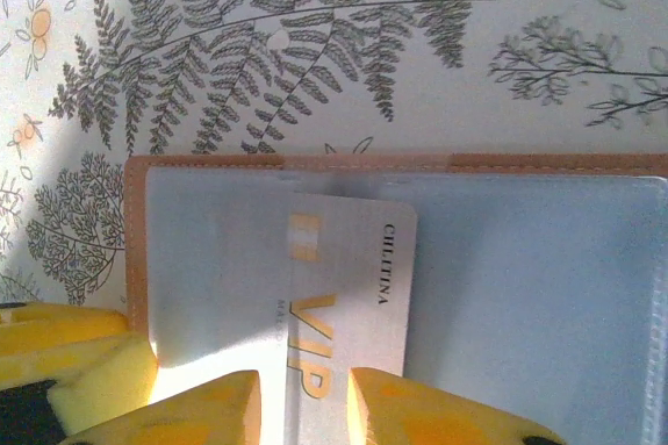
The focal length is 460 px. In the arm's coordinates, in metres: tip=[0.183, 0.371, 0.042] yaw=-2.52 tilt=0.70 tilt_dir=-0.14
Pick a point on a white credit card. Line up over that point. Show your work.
White credit card: at (351, 246)
Going straight down, the gripper lands at: (340, 371)
Error right in the image ~ 0.004 m
Error up in the image ~ 0.029 m
Image right, in the arm's axes = (cos(yaw), sin(yaw)) = (cos(-2.52), sin(-2.52)) = (-0.813, -0.582)
Image up, in the arm's axes = (-sin(yaw), cos(yaw)) = (0.582, -0.813)
Move = error right * image right + error up * image up = 0.004 * (-0.813, -0.582) + 0.029 * (0.582, -0.813) = (0.014, -0.026) m
Goal = tip + move = (0.183, 0.371) + (0.014, -0.026) = (0.197, 0.345) m
Length of the move = sqrt(0.014**2 + (-0.026)**2) = 0.030 m
Lined up to begin with (within 0.02 m)? 0.030 >= 0.02, so no
